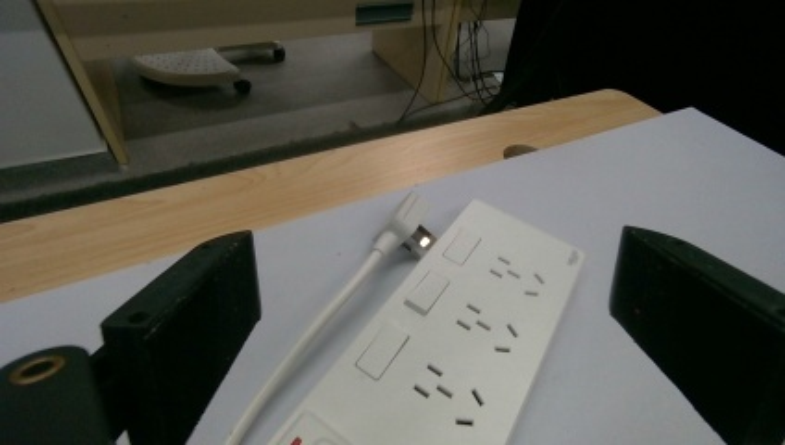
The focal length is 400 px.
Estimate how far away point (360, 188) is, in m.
0.358
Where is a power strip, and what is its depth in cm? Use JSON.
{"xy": [426, 384], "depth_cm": 19.0}
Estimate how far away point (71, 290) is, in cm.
23.7
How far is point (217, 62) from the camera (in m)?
1.606
